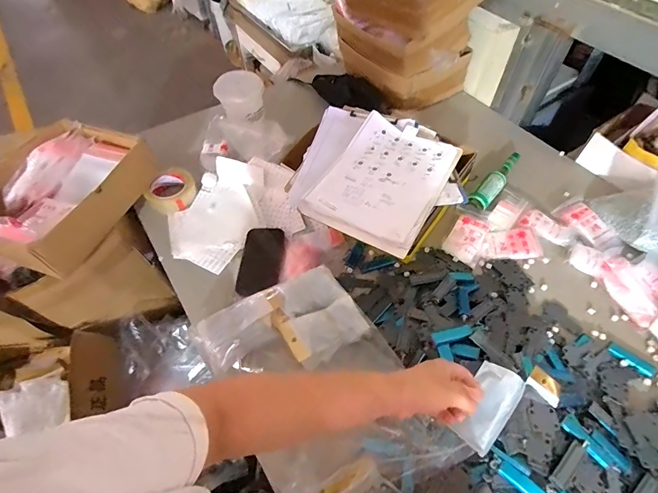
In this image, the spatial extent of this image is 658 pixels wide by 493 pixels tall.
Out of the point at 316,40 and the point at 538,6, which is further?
the point at 316,40

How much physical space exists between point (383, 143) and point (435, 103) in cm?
39.8

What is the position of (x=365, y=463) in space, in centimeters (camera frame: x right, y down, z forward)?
(5.4, 32.3, 53.8)

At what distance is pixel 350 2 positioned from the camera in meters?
0.967

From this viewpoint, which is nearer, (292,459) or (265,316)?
(292,459)

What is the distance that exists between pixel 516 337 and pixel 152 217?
0.774 meters

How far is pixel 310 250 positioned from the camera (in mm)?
741

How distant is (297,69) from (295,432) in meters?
1.275

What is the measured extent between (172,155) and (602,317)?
108.2 cm

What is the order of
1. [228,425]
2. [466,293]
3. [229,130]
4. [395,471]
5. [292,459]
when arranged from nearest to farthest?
[228,425] < [292,459] < [395,471] < [466,293] < [229,130]

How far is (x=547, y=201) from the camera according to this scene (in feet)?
2.743

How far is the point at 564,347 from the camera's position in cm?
64.4

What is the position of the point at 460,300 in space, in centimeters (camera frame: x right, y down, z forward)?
(24.4, 10.0, 65.8)

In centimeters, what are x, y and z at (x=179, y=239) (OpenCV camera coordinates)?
(-32.0, -1.5, 78.3)

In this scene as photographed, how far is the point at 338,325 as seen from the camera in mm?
620

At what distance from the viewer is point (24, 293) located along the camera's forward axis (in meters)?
0.688

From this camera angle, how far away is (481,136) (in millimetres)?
1032

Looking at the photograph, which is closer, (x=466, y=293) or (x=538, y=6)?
(x=466, y=293)

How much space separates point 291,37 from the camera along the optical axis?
1.262 metres

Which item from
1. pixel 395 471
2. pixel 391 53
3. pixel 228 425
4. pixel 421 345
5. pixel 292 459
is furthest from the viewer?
pixel 391 53

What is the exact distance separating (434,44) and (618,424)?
902mm

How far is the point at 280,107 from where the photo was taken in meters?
1.278

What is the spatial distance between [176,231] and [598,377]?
33.71 inches
